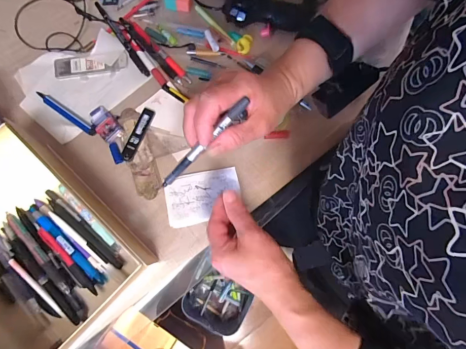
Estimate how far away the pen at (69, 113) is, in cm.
46.4
